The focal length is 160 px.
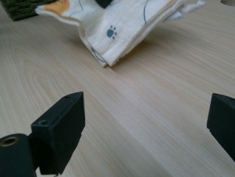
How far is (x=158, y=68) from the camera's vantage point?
219mm

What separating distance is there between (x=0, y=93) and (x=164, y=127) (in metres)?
0.204

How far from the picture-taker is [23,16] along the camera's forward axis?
35.7 cm

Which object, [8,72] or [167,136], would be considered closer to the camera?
[167,136]

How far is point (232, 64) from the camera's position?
0.213m

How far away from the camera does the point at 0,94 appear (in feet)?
0.688

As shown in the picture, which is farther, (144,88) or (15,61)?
(15,61)

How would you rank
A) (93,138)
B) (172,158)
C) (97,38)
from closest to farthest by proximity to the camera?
(172,158), (93,138), (97,38)

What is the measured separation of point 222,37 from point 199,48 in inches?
2.33

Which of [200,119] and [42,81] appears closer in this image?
[200,119]

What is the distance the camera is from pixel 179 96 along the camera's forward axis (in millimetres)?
183

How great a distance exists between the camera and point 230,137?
75 mm

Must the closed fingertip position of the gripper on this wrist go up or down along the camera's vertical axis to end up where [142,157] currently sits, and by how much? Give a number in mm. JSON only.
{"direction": "down", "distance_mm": 55}

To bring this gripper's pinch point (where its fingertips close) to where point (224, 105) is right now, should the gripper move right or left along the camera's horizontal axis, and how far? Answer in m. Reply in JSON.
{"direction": "right", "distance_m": 0.037}

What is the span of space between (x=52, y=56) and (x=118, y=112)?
15.1cm

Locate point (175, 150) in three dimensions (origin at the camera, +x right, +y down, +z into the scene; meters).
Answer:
(0.053, 0.057, 0.142)

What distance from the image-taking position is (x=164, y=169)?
0.132 m

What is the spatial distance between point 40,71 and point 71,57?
0.048 m

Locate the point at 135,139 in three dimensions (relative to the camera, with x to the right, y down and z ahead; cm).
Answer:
(1.8, 4.9, 15.3)

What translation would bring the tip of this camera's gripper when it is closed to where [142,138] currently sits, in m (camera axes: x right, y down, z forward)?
(0.007, 0.041, 0.041)

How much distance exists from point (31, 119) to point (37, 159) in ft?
0.414

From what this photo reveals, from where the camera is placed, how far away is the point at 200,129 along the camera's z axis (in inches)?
6.02

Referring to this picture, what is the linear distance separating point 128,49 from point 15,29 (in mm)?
254

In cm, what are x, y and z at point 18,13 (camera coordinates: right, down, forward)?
(-20.4, -15.7, 34.8)

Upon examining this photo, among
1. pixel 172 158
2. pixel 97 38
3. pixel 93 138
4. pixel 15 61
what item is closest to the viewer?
pixel 172 158

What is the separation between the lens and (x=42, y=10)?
8.95 inches

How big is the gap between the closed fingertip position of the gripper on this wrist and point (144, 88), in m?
0.087
